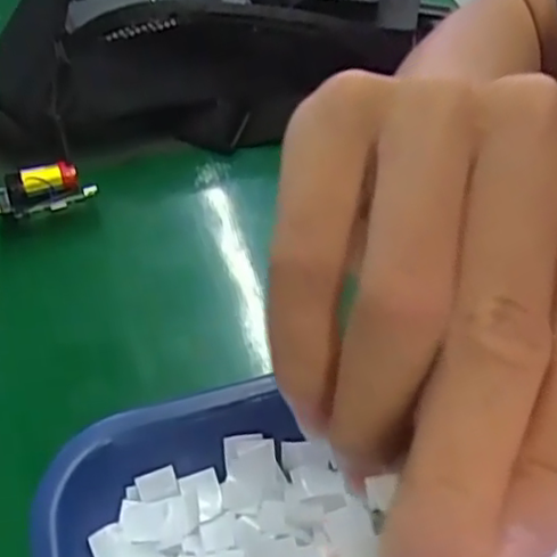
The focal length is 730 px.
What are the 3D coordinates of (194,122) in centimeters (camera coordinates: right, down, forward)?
(-5.0, -9.3, 42.8)

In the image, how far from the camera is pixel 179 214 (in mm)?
395

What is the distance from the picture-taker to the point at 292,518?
0.283m

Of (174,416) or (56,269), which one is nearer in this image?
(174,416)

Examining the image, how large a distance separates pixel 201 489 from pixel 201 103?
0.233 meters

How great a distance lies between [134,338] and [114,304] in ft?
0.086

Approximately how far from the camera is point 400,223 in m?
0.140

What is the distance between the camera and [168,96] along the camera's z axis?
16.75 inches

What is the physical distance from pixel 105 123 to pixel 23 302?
11.7 centimetres

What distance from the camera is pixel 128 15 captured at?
1.338 feet

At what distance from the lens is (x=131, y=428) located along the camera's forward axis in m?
0.281

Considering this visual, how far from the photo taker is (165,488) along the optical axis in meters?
0.286

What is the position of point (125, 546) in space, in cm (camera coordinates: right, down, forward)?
(-5.7, 9.9, 27.3)

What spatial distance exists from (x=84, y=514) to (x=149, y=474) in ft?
0.093

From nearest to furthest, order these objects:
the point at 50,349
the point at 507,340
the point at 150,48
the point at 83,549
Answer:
the point at 507,340
the point at 83,549
the point at 50,349
the point at 150,48

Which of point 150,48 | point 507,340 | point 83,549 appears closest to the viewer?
point 507,340

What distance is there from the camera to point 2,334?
35.2cm

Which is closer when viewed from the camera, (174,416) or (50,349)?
(174,416)

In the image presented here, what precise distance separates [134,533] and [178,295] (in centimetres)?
12.2

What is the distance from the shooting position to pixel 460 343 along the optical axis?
12.7 cm

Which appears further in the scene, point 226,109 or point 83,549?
point 226,109

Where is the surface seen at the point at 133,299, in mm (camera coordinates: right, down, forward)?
(-72, 10, 364)

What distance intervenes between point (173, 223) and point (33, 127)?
9.7 centimetres
